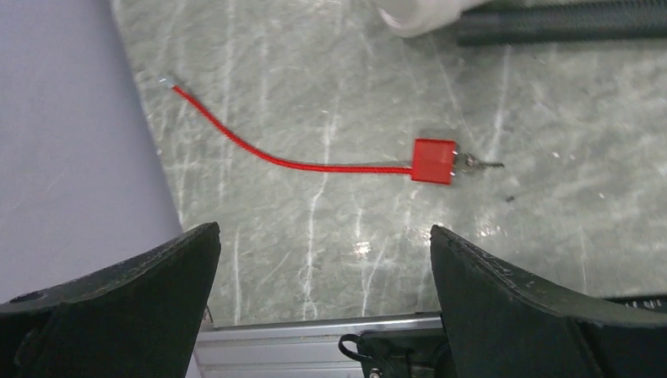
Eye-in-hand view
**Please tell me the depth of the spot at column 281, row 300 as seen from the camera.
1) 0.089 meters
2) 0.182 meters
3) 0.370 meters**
3

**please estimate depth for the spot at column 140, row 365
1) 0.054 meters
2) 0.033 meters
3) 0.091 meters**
3

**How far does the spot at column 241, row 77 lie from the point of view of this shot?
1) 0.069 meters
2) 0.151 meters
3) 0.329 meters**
3

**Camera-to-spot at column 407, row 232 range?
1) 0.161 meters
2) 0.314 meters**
2

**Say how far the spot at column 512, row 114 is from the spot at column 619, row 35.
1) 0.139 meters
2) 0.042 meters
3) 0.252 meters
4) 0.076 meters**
4

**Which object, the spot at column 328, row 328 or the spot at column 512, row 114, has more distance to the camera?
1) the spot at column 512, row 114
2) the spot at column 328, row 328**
2

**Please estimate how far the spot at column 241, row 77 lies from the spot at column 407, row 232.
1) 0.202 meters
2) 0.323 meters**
1

